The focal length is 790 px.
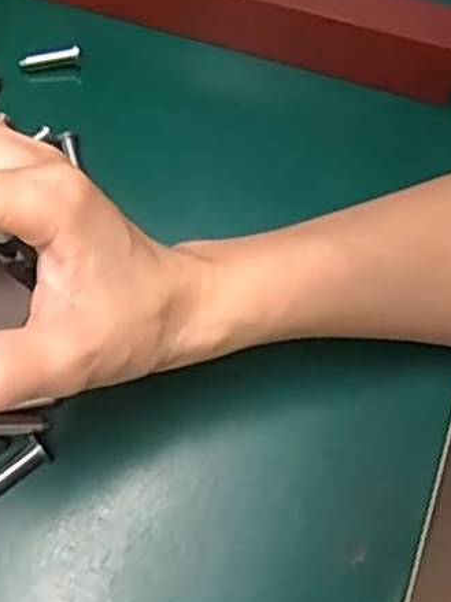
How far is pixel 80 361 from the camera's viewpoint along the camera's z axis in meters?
0.22

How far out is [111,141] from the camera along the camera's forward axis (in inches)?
16.38

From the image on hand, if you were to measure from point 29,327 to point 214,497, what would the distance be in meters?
0.12

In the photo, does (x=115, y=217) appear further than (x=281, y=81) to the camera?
No

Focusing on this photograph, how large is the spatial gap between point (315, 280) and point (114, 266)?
0.08m

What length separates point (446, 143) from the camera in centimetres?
38.5

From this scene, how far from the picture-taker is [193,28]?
38.6 cm

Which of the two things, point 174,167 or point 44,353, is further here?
point 174,167

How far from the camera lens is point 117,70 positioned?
15.26 inches

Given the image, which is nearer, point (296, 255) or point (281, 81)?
point (296, 255)

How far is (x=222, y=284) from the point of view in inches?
10.46

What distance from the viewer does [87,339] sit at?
22.4 cm

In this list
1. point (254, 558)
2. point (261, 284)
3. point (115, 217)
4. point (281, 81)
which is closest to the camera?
point (115, 217)

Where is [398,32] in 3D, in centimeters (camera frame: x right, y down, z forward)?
(7.5, -11.8, 35.3)

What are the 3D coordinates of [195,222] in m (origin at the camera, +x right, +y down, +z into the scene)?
(-0.018, -0.045, 0.447)

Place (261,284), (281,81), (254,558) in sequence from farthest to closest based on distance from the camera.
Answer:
1. (281,81)
2. (254,558)
3. (261,284)

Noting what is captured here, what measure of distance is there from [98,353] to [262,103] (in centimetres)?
21.0

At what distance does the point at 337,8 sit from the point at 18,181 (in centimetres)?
19.8

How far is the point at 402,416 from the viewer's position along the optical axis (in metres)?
0.33

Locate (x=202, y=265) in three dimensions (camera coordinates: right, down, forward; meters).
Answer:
(-0.008, -0.012, 0.267)

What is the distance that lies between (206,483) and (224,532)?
19 mm

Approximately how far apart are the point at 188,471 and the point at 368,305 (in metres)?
0.09

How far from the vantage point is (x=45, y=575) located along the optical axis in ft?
0.95
